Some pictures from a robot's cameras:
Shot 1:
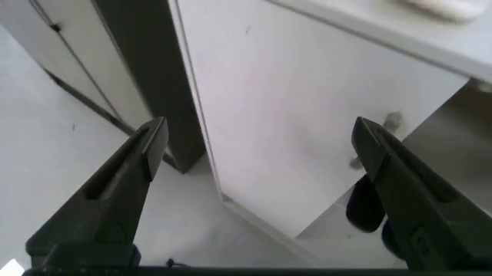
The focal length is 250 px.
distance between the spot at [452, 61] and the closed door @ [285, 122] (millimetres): 215
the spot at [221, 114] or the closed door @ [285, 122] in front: closed door @ [285, 122]
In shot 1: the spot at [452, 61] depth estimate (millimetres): 193
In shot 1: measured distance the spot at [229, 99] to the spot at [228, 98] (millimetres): 2
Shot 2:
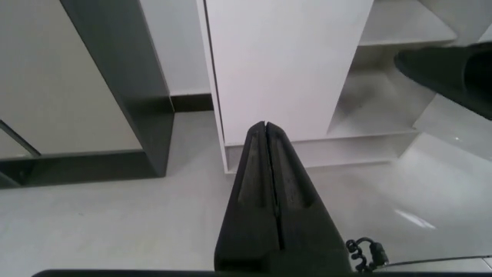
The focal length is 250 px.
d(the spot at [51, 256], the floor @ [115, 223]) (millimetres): 149
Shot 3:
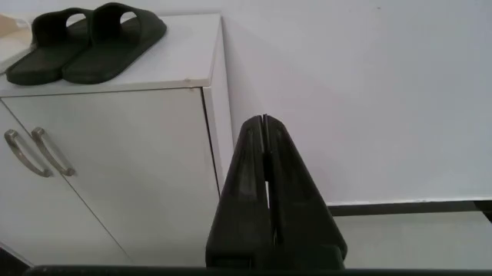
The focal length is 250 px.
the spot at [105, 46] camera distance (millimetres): 434
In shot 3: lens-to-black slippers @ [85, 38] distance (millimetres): 460
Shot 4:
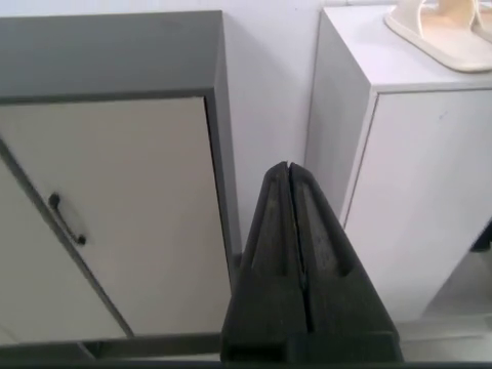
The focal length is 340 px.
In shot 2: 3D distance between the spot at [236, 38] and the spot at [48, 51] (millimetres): 289
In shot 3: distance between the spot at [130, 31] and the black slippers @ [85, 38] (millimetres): 82
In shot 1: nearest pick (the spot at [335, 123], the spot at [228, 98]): spot at [335, 123]
